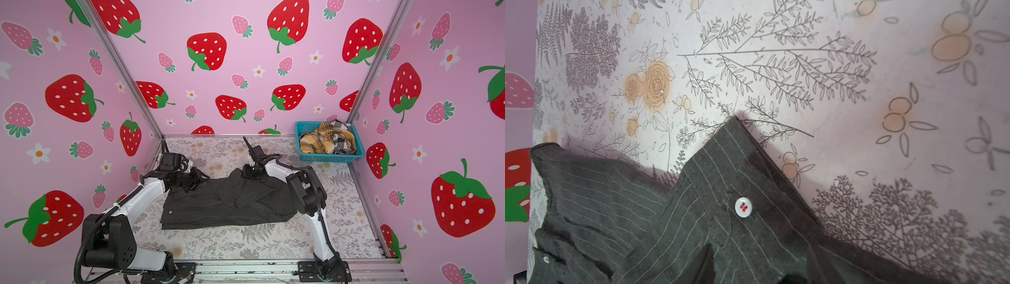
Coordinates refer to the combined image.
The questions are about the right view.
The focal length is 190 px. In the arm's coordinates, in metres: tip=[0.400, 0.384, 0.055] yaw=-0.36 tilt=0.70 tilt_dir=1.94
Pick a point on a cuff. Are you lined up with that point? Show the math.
Cuff: at (720, 163)
Where the gripper would land, going straight down: (776, 239)
Gap right in the picture ~ -0.044 m
Gap up in the picture ~ 0.041 m
Picture right, in the arm's axes = (cos(yaw), sin(yaw)) = (cos(-0.36), sin(-0.36)) = (0.936, -0.352)
Picture up, in the arm's axes = (-sin(yaw), cos(yaw)) = (0.352, 0.936)
Move = gap right * picture right + gap up * picture up = -0.044 * (0.936, -0.352) + 0.041 * (0.352, 0.936) = (-0.027, 0.054) m
Goal = tip + move = (0.400, 0.384) + (-0.027, 0.054) = (0.373, 0.438) m
Distance to move = sqrt((-0.027)**2 + 0.054**2) = 0.060 m
Lined up (within 0.02 m)? 0.060 >= 0.02, so no
